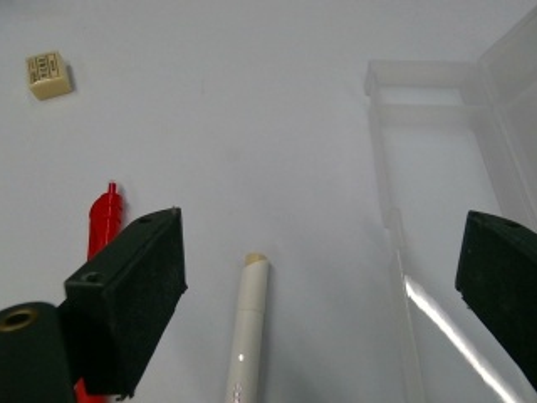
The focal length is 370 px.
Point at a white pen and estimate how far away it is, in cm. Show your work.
Location: (250, 328)
Edges: (235, 326), (265, 330)
Span in the image = √((265 − 235)² + (330 − 326)²) = 30 px
True span ≈ 1.3 cm
Depth = focal length × true span / span in the image = 370 × 1.3 / 30 = 16.0 cm
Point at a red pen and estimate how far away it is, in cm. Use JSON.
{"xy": [101, 224], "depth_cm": 18.6}
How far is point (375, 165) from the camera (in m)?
0.220
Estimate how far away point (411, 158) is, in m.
0.222
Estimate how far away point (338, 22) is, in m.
0.299
